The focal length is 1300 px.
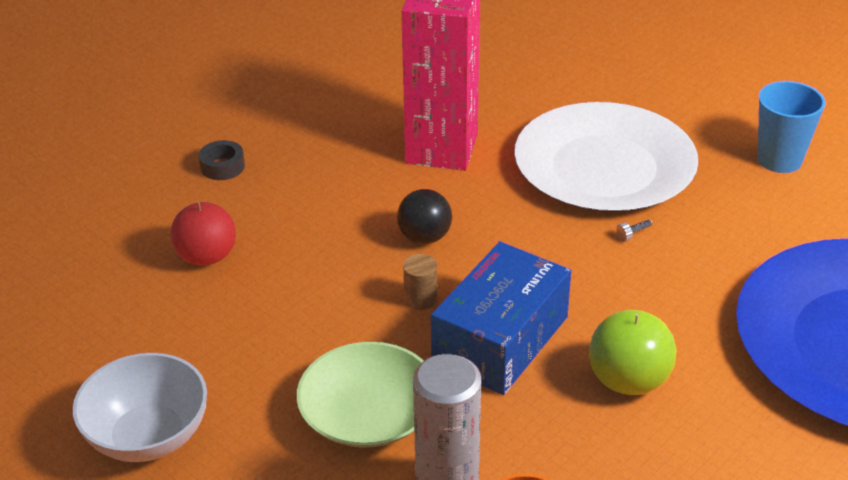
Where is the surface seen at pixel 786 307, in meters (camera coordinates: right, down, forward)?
(0.348, 0.065, 1.245)

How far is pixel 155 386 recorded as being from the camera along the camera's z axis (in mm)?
1165

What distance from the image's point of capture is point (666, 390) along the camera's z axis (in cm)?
117.5

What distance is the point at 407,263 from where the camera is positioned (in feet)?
4.090

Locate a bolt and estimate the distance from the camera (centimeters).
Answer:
(628,230), 132.4 centimeters

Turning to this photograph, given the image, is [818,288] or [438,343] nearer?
[438,343]

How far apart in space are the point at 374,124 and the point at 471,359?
42.4cm

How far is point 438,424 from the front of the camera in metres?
1.006

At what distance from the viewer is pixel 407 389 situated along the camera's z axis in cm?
117.0

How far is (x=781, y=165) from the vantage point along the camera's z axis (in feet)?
4.636

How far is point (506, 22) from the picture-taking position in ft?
5.492

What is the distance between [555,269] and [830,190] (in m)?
0.376

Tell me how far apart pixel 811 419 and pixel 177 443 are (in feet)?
1.812

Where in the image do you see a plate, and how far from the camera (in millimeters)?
(606, 156), 1442 millimeters

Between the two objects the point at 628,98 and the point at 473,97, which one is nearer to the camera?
the point at 473,97

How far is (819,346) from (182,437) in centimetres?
58.8

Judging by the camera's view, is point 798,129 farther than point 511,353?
Yes

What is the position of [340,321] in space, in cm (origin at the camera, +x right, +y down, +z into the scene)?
(-8.0, 7.9, 125.0)

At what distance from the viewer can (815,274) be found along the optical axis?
1277 millimetres
